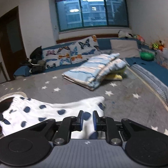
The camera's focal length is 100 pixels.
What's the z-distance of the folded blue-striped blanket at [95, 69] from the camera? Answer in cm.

The depth is 33.7 centimeters.

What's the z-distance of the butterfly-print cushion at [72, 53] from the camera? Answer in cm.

It's 178.6 centimeters away.

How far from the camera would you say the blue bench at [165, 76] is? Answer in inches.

35.1 inches, roughly.

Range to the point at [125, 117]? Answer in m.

That's 0.206 meters.

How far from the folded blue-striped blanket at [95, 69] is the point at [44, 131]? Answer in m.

About 0.297 meters.

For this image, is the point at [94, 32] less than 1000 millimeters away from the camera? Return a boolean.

False

